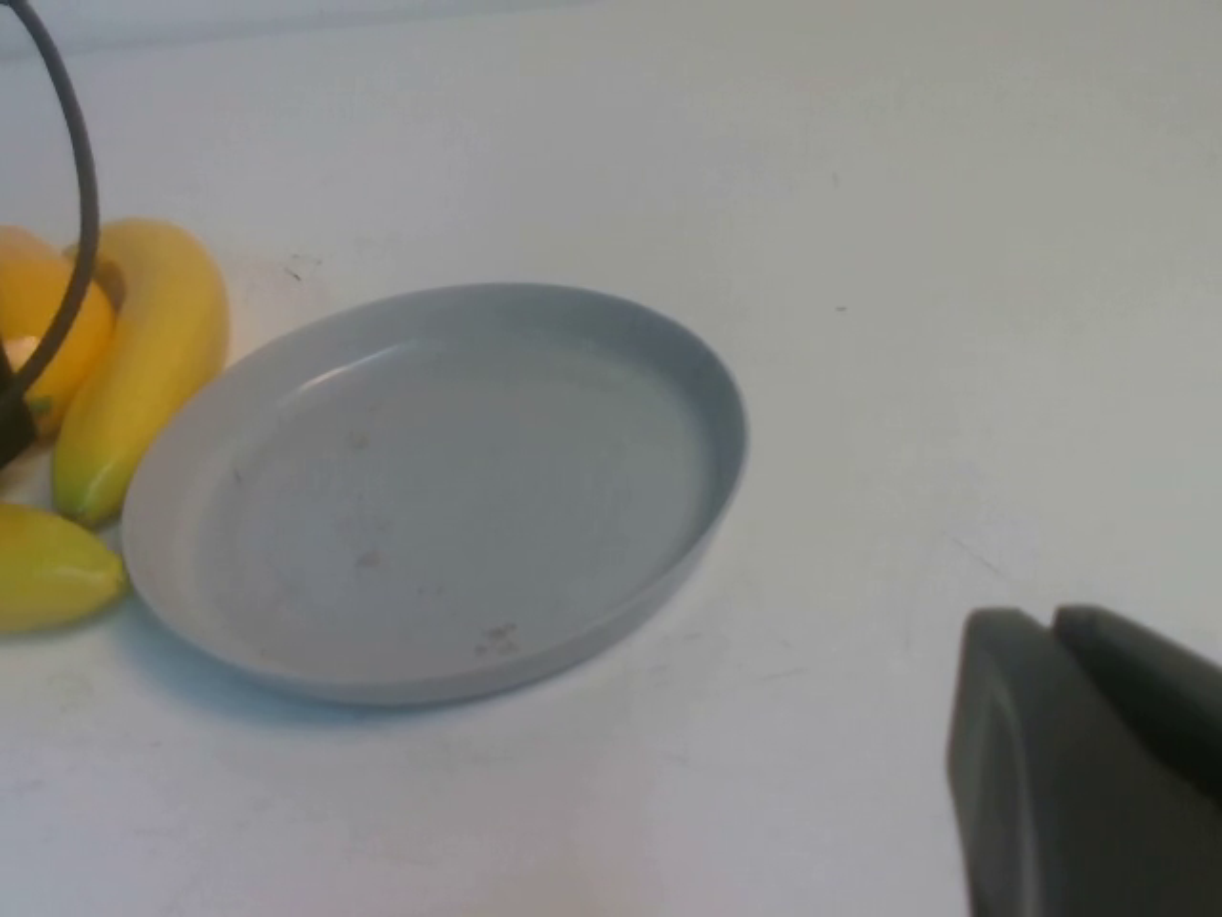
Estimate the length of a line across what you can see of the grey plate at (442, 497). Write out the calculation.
Real size ≈ 18.8 cm
Opposite edges: (130, 574), (745, 421)
Size in the image = √((745 − 130)² + (574 − 421)²) = 634 px
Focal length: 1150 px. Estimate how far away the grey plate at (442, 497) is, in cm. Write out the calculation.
Distance = focal length × real size ÷ size in the image = 1150 × 18.8 ÷ 634 = 34.1 cm
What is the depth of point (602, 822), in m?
0.269
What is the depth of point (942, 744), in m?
0.276
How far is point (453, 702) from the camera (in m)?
0.301
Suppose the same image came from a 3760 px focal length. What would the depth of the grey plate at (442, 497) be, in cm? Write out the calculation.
Distance = focal length × real size ÷ size in the image = 3760 × 18.8 ÷ 634 = 111.5 cm
